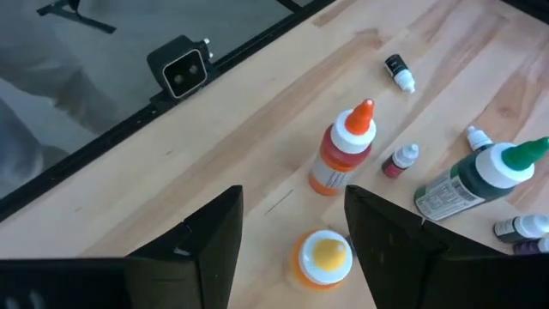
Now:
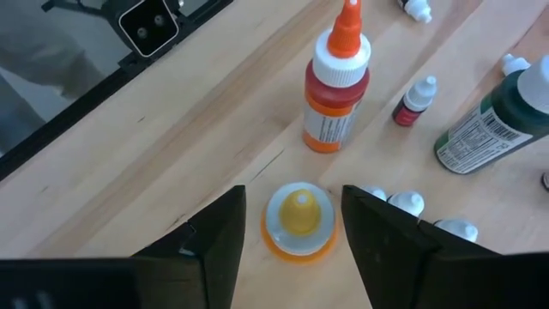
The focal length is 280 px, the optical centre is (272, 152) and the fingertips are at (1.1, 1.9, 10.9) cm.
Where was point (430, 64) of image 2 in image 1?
[412, 127]
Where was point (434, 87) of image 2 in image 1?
[416, 153]
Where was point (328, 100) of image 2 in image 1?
[339, 160]
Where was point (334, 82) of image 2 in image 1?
[345, 149]
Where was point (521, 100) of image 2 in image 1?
[477, 174]
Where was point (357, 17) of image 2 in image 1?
[369, 110]
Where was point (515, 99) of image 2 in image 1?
[473, 173]
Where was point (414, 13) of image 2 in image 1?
[402, 84]
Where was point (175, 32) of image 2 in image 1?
[203, 78]
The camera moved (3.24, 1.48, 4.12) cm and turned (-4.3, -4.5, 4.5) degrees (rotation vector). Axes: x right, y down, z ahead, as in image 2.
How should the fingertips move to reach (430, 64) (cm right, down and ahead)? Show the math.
Match in image 1: (412, 127)
Lens distortion: small
With the camera's turn undone = (412, 127) rotated by (4.3, 4.5, -4.5) degrees = (439, 92)
Parallax in y = 92 - 64 = 28 px
Pixels from centre = 92 - 152 = -60 px
Depth = (focal length * move down - pixels from centre * move ahead) / parallax = (280 * 1.48 - (-60) * 4.12) / 28 = (414.4 - (-247.2)) / 28 = 661.6 / 28 = 23.6 cm
Right of the camera ≈ 13.5 cm
Down from the camera ≈ -7.5 cm
Offset = (right, down, depth) - fingertips = (13.5, -7.5, 23.6) - (1.1, 1.9, 10.9) = (12.4, -9.4, 12.7) cm
Between the fingers? no
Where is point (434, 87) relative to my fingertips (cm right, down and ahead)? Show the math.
Match in image 1: (416, 153)
Lens distortion: small
With the camera's turn undone = (416, 153) rotated by (4.3, 4.5, -4.5) degrees = (444, 119)
Parallax in y = 119 - 87 = 32 px
Pixels from centre = 119 - 152 = -33 px
Depth = (focal length * move down - pixels from centre * move ahead) / parallax = (280 * 1.48 - (-33) * 4.12) / 32 = (414.4 - (-135.96)) / 32 = 550.36 / 32 = 17.2 cm
Right of the camera = (x - centre x) * depth / focal length = (434 - 272) * 17.2 / 280 = 10.0 cm
Down from the camera = (y - centre y) * depth / focal length = (87 - 152) * 17.2 / 280 = -4.0 cm
Offset = (right, down, depth) - fingertips = (10.0, -4.0, 17.2) - (1.1, 1.9, 10.9) = (8.9, -5.9, 6.3) cm
Between the fingers? no
